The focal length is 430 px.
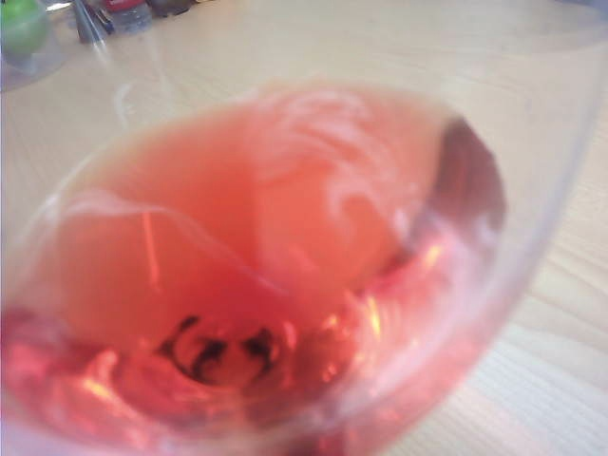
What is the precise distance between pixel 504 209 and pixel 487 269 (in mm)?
58

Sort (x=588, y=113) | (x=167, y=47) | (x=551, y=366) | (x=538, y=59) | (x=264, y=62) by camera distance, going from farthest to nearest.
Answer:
1. (x=167, y=47)
2. (x=264, y=62)
3. (x=538, y=59)
4. (x=588, y=113)
5. (x=551, y=366)

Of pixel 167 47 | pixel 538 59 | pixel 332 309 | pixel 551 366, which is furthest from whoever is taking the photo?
pixel 167 47

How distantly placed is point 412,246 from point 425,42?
1.187ft

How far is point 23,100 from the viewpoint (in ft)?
2.100

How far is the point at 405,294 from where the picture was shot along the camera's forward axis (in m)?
0.238

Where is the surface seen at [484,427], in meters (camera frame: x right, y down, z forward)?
(0.073, 0.083, 0.179)

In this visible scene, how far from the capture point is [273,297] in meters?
0.253

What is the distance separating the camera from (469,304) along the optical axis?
22.9cm

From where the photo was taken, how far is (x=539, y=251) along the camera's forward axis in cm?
24.6

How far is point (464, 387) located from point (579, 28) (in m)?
0.466

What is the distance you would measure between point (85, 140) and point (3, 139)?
0.136m

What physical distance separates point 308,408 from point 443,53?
1.433 feet

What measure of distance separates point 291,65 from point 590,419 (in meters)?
0.492

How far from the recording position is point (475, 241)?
26.5cm

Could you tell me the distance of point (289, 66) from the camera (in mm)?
551

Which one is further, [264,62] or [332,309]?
[264,62]

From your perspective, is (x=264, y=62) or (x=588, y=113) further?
(x=264, y=62)

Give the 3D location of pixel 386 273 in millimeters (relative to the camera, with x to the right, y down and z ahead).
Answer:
(45, 27, 252)

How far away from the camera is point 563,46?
45.3 cm

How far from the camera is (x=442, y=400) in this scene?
19.3 cm

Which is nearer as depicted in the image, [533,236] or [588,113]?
[533,236]

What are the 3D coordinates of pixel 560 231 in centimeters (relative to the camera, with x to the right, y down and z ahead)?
(14.7, 0.3, 25.4)
